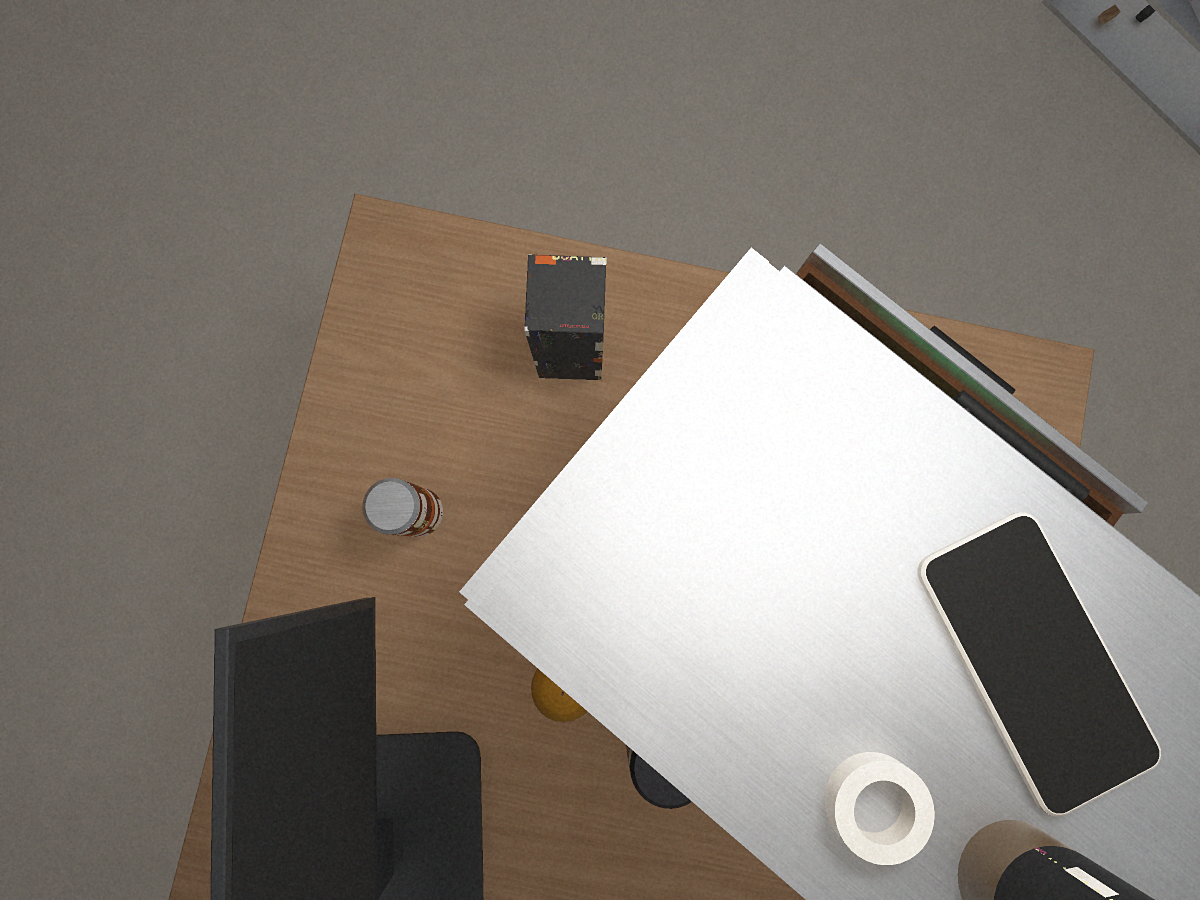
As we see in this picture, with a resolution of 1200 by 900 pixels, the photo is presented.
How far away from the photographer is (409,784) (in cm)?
86.0

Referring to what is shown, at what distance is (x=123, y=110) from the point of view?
1.94 m

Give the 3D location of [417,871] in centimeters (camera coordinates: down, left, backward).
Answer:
(43.2, 18.7, -84.9)

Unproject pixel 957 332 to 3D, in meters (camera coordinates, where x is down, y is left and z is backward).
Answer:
(-0.132, -0.403, -0.933)

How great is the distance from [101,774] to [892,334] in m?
1.83

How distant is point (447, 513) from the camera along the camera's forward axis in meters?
0.90

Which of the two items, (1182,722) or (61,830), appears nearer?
(1182,722)

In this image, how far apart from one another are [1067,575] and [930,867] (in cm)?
17.5

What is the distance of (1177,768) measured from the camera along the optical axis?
451mm

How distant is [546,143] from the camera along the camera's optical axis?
1936 millimetres

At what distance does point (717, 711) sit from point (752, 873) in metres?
0.51

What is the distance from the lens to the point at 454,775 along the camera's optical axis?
2.825ft

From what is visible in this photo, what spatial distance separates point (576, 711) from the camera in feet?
2.71

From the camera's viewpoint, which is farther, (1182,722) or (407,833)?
(407,833)

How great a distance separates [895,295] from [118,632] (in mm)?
1877

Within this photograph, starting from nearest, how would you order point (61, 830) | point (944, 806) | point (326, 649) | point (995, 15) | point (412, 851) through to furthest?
point (944, 806) < point (326, 649) < point (412, 851) < point (61, 830) < point (995, 15)

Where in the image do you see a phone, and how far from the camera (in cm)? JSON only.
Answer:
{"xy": [1039, 664], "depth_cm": 44.9}

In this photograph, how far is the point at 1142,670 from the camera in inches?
18.02
